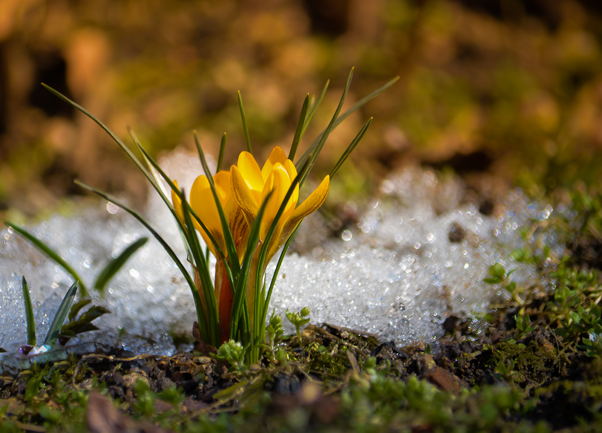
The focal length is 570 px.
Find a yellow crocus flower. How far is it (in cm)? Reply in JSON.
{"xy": [244, 213], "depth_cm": 22.3}
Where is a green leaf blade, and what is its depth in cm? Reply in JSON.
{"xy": [49, 253], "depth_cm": 21.7}
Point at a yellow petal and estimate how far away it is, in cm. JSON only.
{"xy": [301, 214], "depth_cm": 22.6}
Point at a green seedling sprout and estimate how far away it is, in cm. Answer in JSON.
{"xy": [299, 321], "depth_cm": 25.1}
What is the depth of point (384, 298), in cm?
29.5
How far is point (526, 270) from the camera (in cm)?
31.6
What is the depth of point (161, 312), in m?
0.304
